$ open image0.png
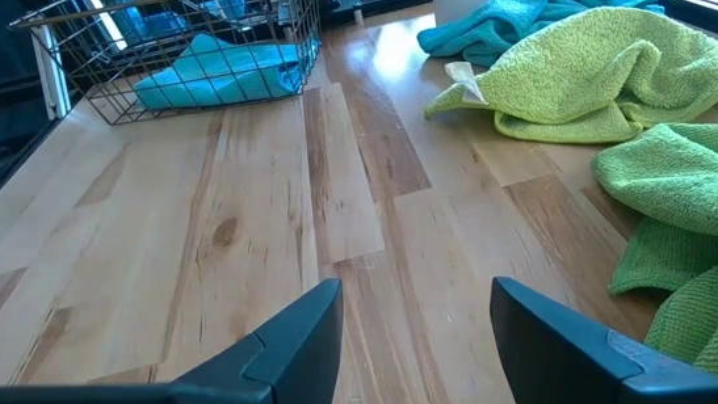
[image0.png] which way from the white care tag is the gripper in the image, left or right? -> Left.
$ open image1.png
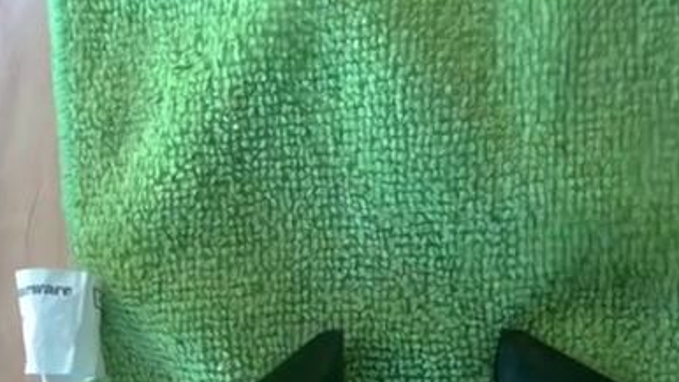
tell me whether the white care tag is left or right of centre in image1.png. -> Left.
